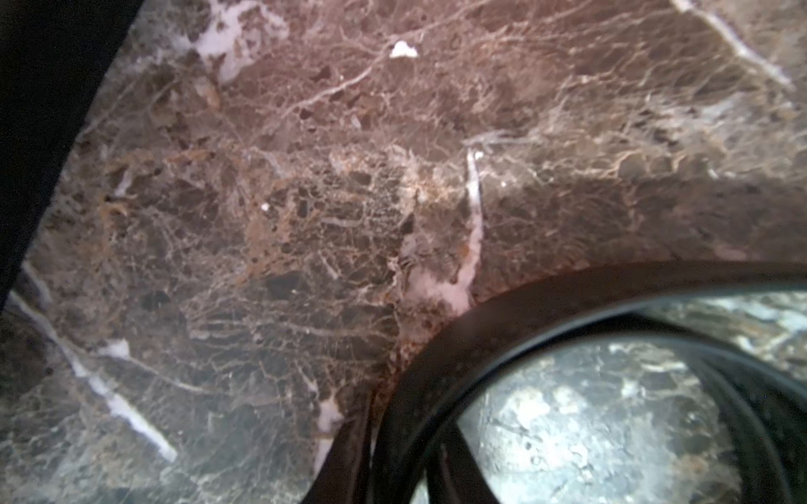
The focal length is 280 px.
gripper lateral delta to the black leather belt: right by 6 mm
